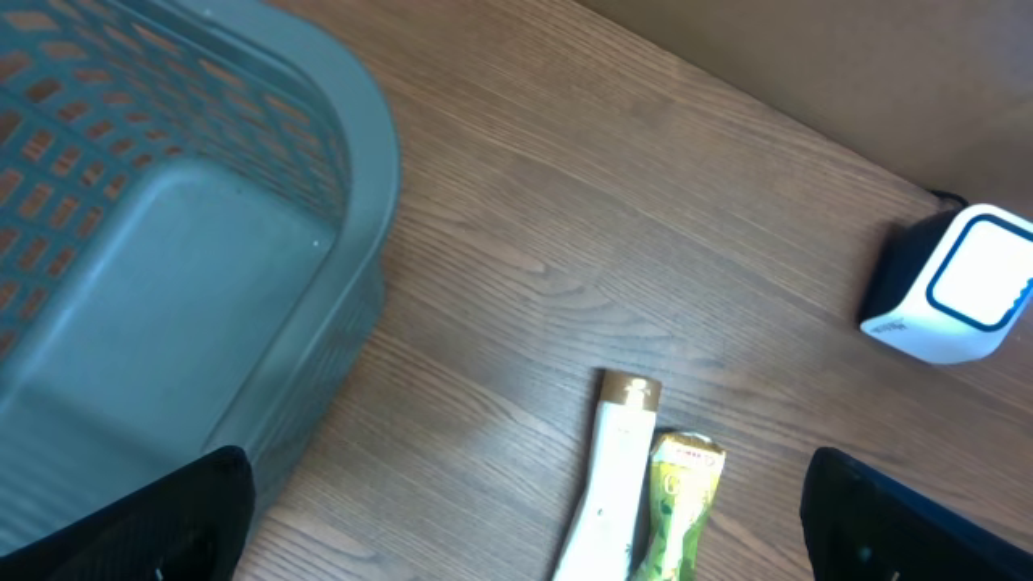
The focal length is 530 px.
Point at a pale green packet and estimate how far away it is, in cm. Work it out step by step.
Location: (686, 459)
Opposite edges: (648, 504), (707, 513)
Size in pixels = sqrt((707 - 648)^2 + (513 - 504)^2) = 60 px
Physical size ≈ 4.6 cm
Depth = focal length * physical size / size in pixels = 530 * 4.6 / 60 = 40.6 cm
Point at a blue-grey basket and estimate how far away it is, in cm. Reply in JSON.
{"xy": [138, 167], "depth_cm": 42.5}
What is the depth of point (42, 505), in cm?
39.7
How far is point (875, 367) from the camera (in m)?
0.484
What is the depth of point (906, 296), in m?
0.435
